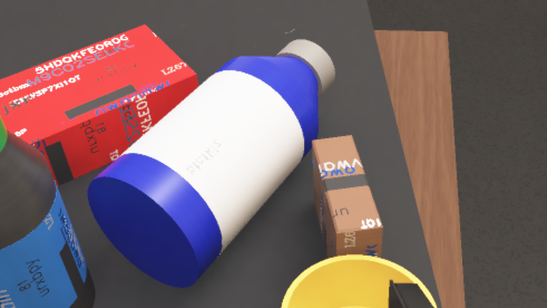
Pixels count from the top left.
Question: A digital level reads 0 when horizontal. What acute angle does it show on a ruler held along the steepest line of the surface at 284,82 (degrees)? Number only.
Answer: 32

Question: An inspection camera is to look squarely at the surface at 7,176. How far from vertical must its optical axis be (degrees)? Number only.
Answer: 62

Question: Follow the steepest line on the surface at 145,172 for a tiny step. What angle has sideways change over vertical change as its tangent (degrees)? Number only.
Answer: 85

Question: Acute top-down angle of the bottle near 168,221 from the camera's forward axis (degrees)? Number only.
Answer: 36

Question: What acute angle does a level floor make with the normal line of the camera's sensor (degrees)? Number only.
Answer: 42

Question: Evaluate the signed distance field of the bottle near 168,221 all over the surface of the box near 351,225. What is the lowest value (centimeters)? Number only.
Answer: 0.7

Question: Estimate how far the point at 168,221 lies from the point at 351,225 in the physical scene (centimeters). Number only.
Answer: 6.6

